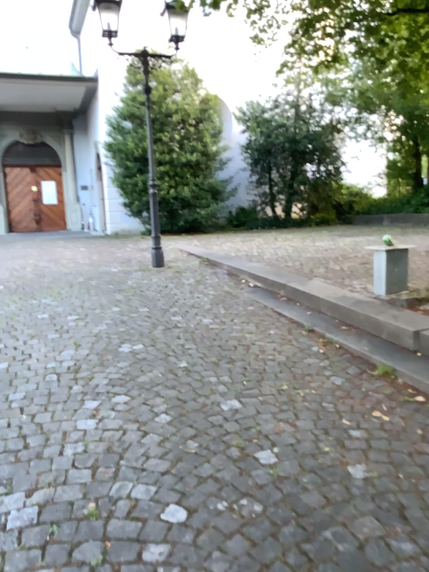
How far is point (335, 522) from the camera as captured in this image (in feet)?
5.58

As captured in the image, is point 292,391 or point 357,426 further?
point 292,391

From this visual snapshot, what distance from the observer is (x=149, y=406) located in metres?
2.62

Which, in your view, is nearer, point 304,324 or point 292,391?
point 292,391

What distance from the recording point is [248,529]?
5.50 ft

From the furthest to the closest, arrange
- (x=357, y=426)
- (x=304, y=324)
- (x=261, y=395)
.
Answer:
(x=304, y=324)
(x=261, y=395)
(x=357, y=426)

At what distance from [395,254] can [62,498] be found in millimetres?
3364

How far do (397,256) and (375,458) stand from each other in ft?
8.06

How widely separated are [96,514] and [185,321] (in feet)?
8.36

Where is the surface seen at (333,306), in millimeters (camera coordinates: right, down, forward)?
(1056, 234, 4160)

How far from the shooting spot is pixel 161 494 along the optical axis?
1882 mm

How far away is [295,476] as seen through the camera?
6.51 feet

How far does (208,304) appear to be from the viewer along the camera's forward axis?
4.92 metres

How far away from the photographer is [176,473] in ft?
6.61

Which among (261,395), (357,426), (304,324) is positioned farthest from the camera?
(304,324)

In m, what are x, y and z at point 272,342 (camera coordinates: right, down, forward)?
(0.47, 0.49, 3.71)

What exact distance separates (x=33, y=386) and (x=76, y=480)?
1.10 metres

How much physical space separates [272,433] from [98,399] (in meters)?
1.03

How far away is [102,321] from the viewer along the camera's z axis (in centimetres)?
430

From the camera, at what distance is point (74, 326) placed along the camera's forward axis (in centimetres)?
418

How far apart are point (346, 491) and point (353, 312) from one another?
7.12ft

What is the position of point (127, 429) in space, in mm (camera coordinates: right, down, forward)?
(-437, 757, 2385)
